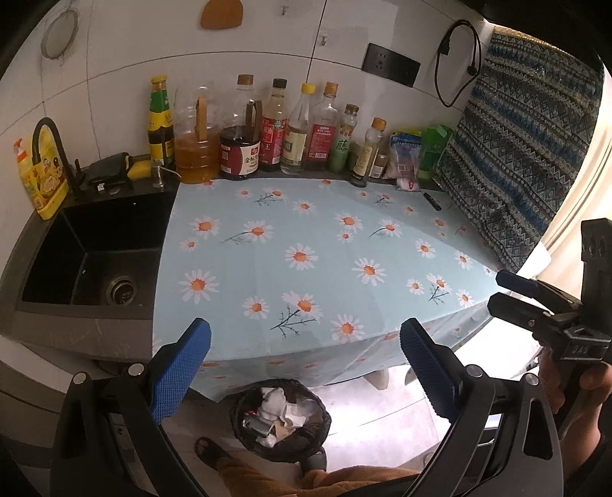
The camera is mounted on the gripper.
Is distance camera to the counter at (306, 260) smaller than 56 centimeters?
yep
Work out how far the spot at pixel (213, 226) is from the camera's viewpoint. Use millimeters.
roughly 432 millimeters
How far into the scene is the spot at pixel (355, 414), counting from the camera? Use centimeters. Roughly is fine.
roughly 97 centimeters
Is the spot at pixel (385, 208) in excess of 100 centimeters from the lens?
nope
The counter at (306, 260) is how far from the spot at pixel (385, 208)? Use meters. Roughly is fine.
roughly 0.29 meters
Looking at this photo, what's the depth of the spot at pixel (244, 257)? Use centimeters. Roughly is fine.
roughly 40 centimeters
